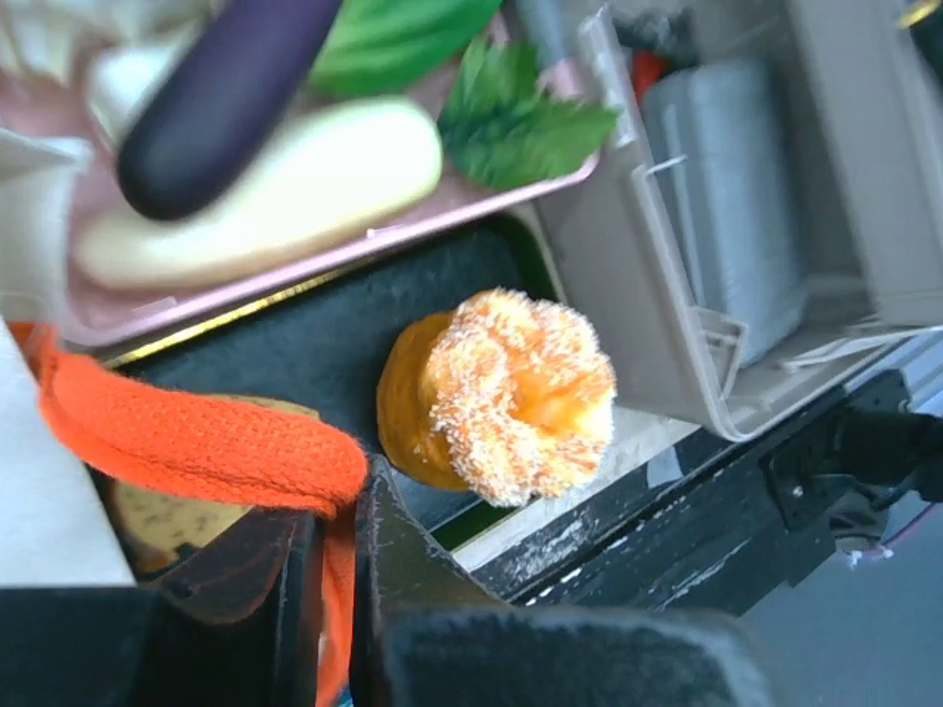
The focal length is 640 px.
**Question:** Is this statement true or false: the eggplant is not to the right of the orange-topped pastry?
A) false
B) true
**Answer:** B

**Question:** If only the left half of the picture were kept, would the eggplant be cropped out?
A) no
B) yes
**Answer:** A

